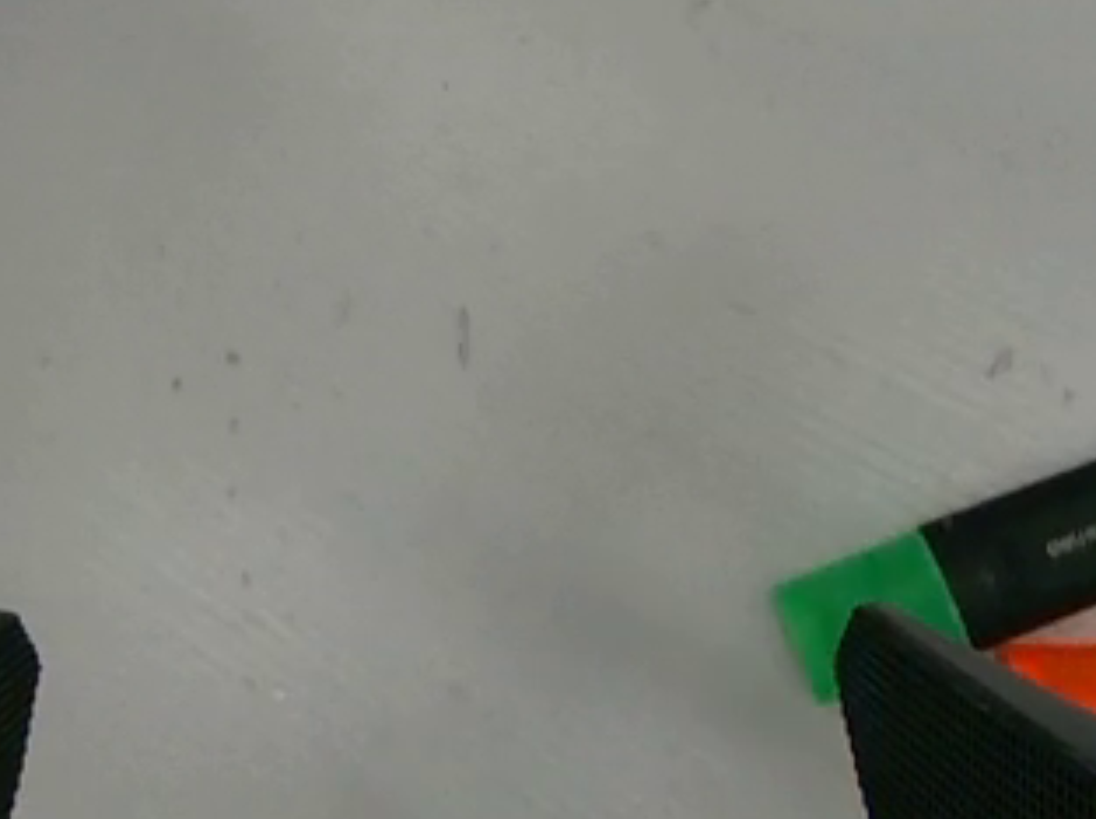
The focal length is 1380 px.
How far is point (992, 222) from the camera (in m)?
0.28
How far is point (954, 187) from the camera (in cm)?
28.7
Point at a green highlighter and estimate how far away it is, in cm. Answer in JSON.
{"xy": [1069, 533], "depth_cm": 26.3}
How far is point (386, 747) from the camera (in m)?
0.31
